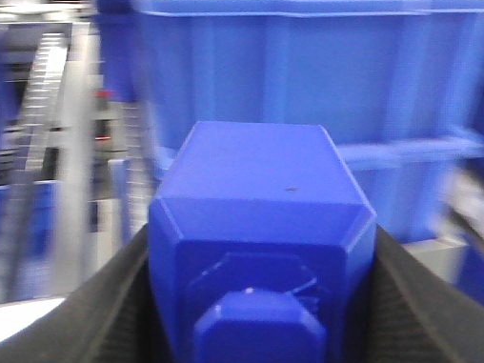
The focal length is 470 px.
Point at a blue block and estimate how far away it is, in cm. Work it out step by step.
Pixel: (258, 208)
Endpoints: (150, 250), (373, 250)
Apparent span = 373 - 150 = 223 px
Actual span ≈ 4.4 cm
Depth = focal length × actual span / apparent span = 470 × 4.4 / 223 = 9.3 cm
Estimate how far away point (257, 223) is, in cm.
8.8
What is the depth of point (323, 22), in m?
0.41
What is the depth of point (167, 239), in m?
0.09
